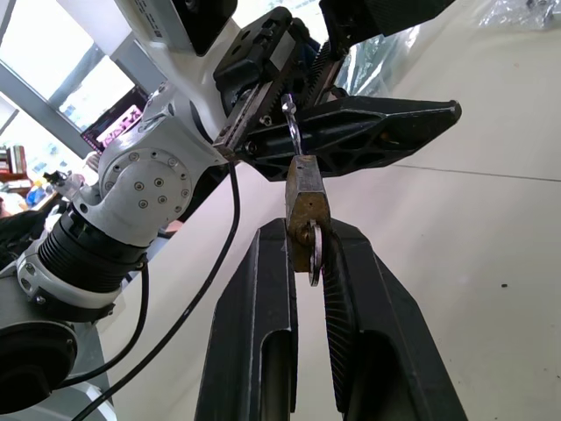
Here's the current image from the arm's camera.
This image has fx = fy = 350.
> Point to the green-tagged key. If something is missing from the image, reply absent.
absent
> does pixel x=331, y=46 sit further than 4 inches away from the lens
yes
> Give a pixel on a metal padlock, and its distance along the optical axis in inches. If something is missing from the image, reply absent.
x=307, y=204, 3.4 inches
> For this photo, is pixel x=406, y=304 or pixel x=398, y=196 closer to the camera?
pixel x=406, y=304
